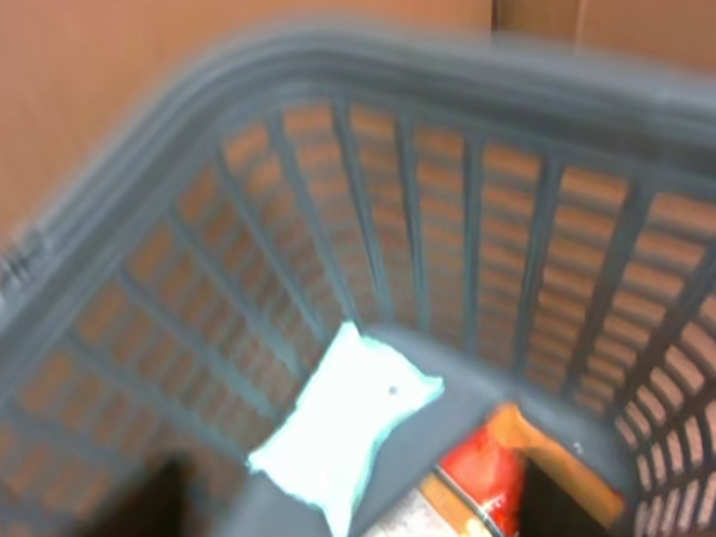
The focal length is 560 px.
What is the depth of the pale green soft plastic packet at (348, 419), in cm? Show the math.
True size ≈ 12.9 cm
Edges: (297, 498), (394, 349)
Size in the image = √((394 − 297)² + (498 − 349)²) = 178 px
Depth = focal length × true size ÷ size in the image = 560 × 12.9 ÷ 178 = 40.6 cm
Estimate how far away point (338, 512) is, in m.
0.377
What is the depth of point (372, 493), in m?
0.379
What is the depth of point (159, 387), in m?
0.292
